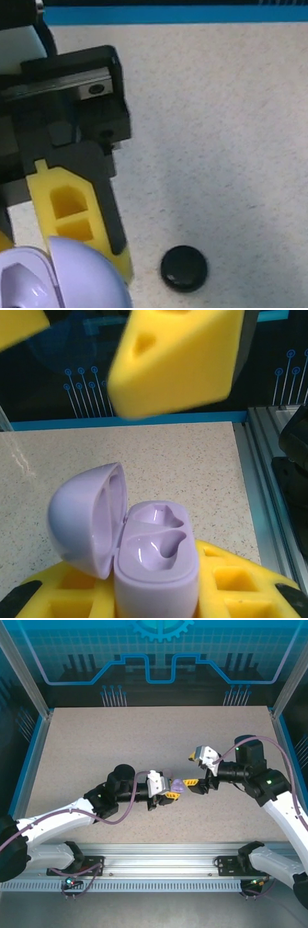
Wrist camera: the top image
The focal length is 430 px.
| width of the shut round black case at 185,269 in scene | 1.8 inches |
| measured depth of the shut round black case at 185,269 | 16.4 inches |
